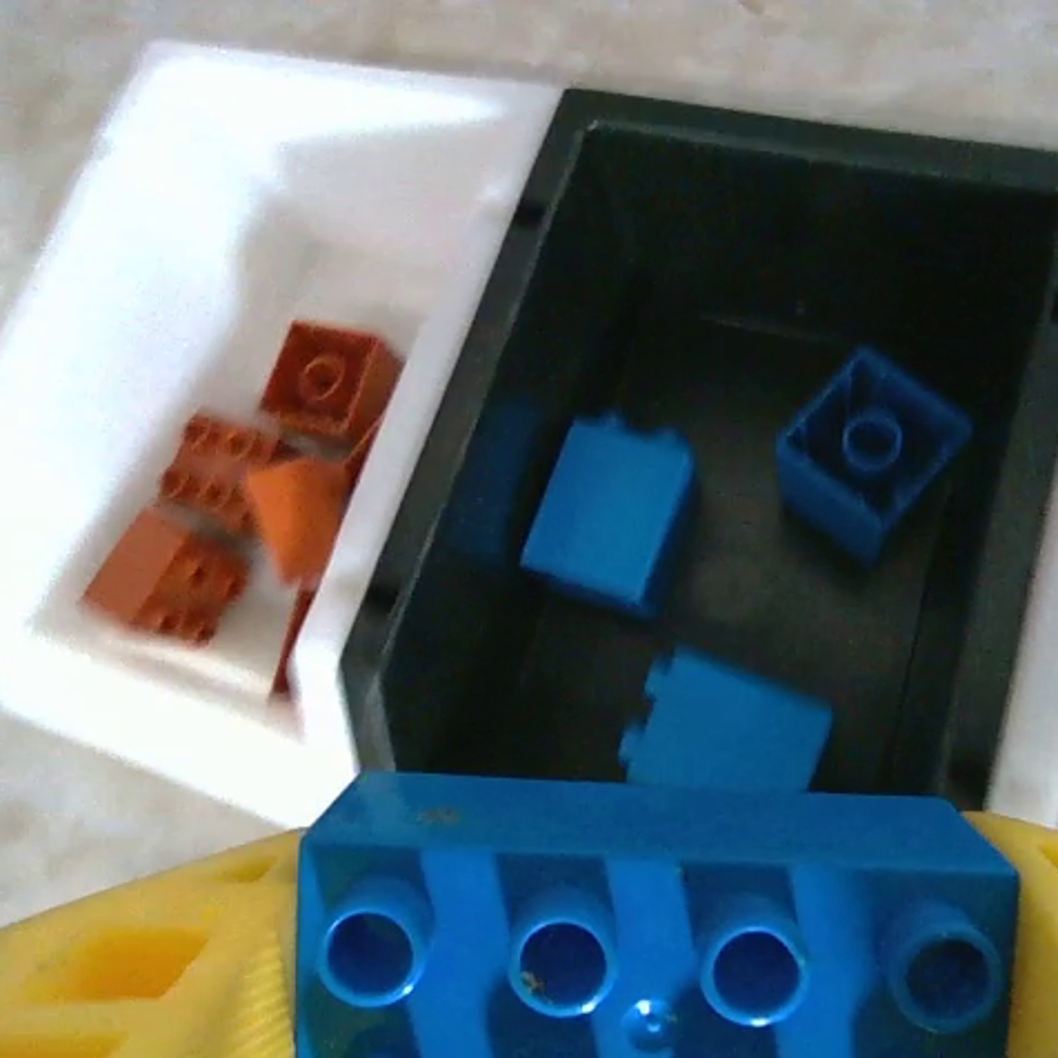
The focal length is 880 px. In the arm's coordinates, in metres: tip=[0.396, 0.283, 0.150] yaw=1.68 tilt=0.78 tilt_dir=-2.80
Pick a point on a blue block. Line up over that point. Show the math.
Blue block: pixel (492, 921)
Where the gripper would land: (624, 873)
Offset right in the image ~ -0.005 m
Offset up in the image ~ -0.003 m
Image right, in the arm's axes = (cos(yaw), sin(yaw)) = (cos(1.68), sin(1.68)) = (-0.109, 0.994)
Image up, in the arm's axes = (-sin(yaw), cos(yaw)) = (-0.994, -0.109)
Move = offset right * image right + offset up * image up = -0.005 * (-0.109, 0.994) + (-0.003) * (-0.994, -0.109) = (0.004, -0.005) m
New position = tip + move = (0.396, 0.283) + (0.004, -0.005) = (0.400, 0.278) m
Distance to move = sqrt(0.004**2 + (-0.005)**2) = 0.006 m
Lined up before moving (within 0.02 m)? 0.006 < 0.02, so yes
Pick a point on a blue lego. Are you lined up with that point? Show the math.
Blue lego: pixel (723, 727)
Where the gripper would land: (624, 873)
Offset right in the image ~ 0.001 m
Offset up in the image ~ 0.025 m
Image right, in the arm's axes = (cos(yaw), sin(yaw)) = (cos(1.68), sin(1.68)) = (-0.109, 0.994)
Image up, in the arm's axes = (-sin(yaw), cos(yaw)) = (-0.994, -0.109)
Move = offset right * image right + offset up * image up = 0.001 * (-0.109, 0.994) + 0.025 * (-0.994, -0.109) = (-0.025, -0.002) m
New position = tip + move = (0.396, 0.283) + (-0.025, -0.002) = (0.371, 0.281) m
Distance to move = sqrt((-0.025)**2 + (-0.002)**2) = 0.025 m
Lined up (within 0.02 m)? 0.025 >= 0.02, so no
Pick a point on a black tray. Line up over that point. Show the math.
Black tray: pixel (699, 261)
Where the gripper would land: (624, 873)
Offset right in the image ~ 0.000 m
Offset up in the image ~ 0.144 m
Image right, in the arm's axes = (cos(yaw), sin(yaw)) = (cos(1.68), sin(1.68)) = (-0.109, 0.994)
Image up, in the arm's axes = (-sin(yaw), cos(yaw)) = (-0.994, -0.109)
Move = offset right * image right + offset up * image up = 0.000 * (-0.109, 0.994) + 0.144 * (-0.994, -0.109) = (-0.143, -0.016) m
New position = tip + move = (0.396, 0.283) + (-0.143, -0.016) = (0.253, 0.267) m
Distance to move = sqrt((-0.143)**2 + (-0.016)**2) = 0.144 m
Lined up before moving (within 0.02 m)? 0.144 >= 0.02, so no
